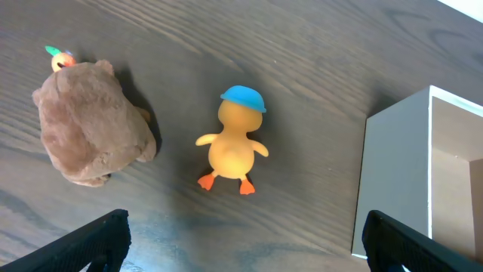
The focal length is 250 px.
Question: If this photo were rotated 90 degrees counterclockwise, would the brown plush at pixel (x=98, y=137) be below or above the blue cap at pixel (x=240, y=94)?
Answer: below

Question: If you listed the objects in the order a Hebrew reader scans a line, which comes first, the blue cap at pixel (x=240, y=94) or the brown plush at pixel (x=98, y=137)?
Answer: the blue cap

